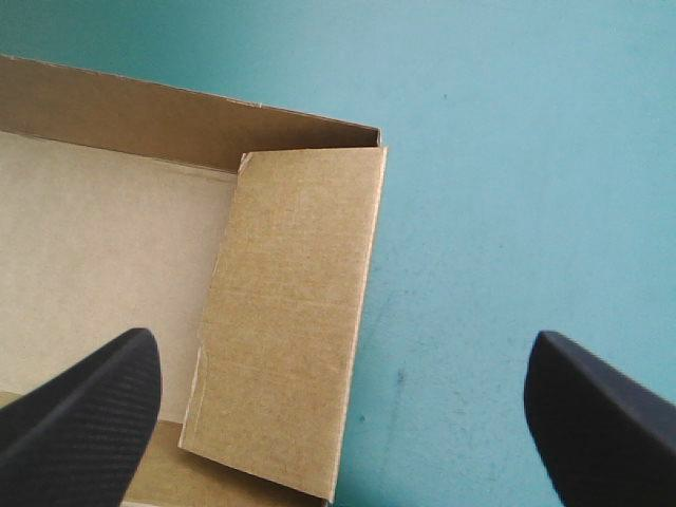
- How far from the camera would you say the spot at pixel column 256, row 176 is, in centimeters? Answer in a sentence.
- From where the picture was taken, the spot at pixel column 256, row 176 is about 30.8 cm away.
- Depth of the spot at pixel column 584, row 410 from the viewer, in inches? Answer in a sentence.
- Looking through the camera, the spot at pixel column 584, row 410 is about 3.8 in away.
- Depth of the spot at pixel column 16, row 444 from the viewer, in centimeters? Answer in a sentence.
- The depth of the spot at pixel column 16, row 444 is 7.3 cm.
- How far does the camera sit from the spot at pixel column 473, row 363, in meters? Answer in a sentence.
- The spot at pixel column 473, row 363 lies at roughly 0.364 m from the camera.
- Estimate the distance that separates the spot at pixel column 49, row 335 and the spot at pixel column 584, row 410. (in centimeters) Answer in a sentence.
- Taking depth into account, the spot at pixel column 49, row 335 and the spot at pixel column 584, row 410 are 35.6 cm apart.
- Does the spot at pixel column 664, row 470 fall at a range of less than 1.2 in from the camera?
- no
